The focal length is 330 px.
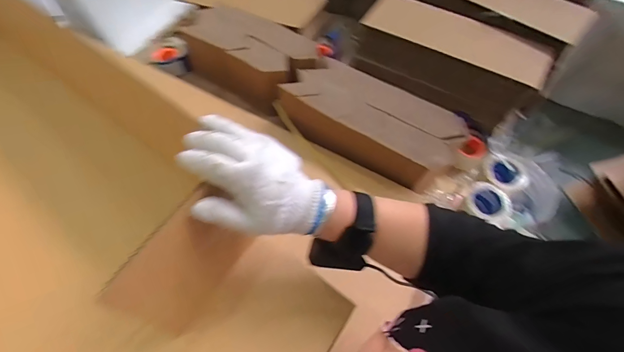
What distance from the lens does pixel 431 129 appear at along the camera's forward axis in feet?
2.506

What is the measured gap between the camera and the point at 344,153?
0.781m

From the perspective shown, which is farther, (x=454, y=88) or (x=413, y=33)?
(x=413, y=33)

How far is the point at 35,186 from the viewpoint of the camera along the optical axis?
0.556 m

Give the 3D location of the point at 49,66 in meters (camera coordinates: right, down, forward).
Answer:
(-0.531, -0.221, 0.667)

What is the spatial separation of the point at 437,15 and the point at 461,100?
372 mm

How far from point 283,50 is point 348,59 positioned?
9.20 inches

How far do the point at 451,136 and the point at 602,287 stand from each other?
1.897ft

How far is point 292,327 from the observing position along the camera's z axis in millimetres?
448

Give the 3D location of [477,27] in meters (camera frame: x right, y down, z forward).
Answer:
(0.508, -0.456, 1.010)

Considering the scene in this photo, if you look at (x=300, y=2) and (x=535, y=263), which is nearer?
(x=535, y=263)

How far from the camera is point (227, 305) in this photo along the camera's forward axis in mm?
449

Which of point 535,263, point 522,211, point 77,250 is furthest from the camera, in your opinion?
point 522,211

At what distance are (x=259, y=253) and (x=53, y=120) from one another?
48.9cm

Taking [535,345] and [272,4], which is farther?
[272,4]

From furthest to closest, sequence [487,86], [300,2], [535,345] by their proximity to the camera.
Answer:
[300,2] → [487,86] → [535,345]

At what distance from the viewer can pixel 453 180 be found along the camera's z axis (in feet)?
3.033

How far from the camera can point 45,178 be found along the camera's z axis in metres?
0.561

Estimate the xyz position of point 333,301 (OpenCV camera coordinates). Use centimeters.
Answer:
(2.8, 16.3, 43.1)

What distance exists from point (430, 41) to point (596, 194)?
187.0 cm

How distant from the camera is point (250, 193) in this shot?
0.319 m

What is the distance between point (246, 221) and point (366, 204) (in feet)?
0.440

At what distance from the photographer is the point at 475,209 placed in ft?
2.917
